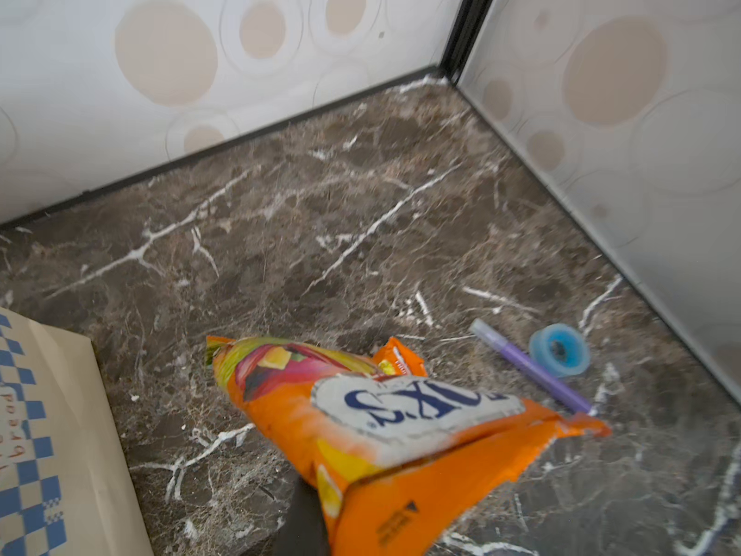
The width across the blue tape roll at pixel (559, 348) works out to 54 mm.
